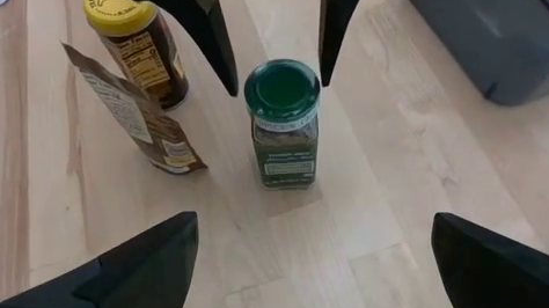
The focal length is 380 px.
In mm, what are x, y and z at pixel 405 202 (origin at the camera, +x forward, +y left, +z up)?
(293, -104, -38)

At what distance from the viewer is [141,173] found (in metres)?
0.320

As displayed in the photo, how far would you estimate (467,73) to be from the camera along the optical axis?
0.346m

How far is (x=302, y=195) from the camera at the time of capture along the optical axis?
0.990 ft

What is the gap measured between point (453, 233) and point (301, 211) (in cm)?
20.5

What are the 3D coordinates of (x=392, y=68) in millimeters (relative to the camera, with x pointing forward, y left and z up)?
(354, -111, 80)

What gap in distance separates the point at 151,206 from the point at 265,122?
0.142 metres

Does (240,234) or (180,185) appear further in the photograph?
(180,185)

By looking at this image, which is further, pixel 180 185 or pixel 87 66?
pixel 180 185

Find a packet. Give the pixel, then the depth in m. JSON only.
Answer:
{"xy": [133, 114], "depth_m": 0.251}

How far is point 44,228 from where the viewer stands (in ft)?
0.989

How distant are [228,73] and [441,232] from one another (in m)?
0.151

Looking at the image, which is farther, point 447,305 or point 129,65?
point 129,65

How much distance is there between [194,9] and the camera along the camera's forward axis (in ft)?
0.605

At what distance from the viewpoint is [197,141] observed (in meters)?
0.331

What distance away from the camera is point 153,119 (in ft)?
0.803

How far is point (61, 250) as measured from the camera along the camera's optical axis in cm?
29.2
